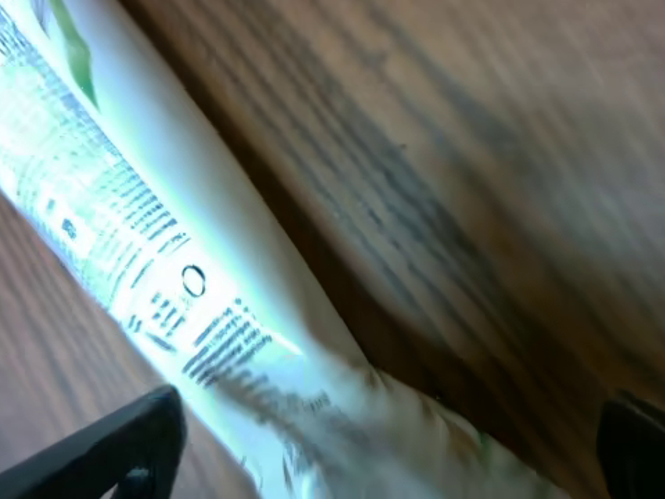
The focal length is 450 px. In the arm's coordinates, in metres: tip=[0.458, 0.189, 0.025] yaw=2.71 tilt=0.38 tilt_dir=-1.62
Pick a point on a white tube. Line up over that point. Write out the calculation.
White tube: pixel (79, 124)
Spot straight below the gripper: (403, 365)
Offset right in the picture: about -0.070 m
Offset up in the picture: about 0.061 m
Picture right, in the arm's axes = (cos(yaw), sin(yaw)) = (cos(2.71), sin(2.71)) = (-0.908, 0.418)
Picture up, in the arm's axes = (-sin(yaw), cos(yaw)) = (-0.418, -0.908)
Move = offset right * picture right + offset up * picture up = -0.070 * (-0.908, 0.418) + 0.061 * (-0.418, -0.908) = (0.038, -0.085) m
Goal = tip + move = (0.458, 0.189) + (0.038, -0.085) = (0.496, 0.104) m
Length of the move = sqrt(0.038^2 + (-0.085)^2) = 0.093 m
Lined up already (within 0.02 m)? 0.093 >= 0.02, so no
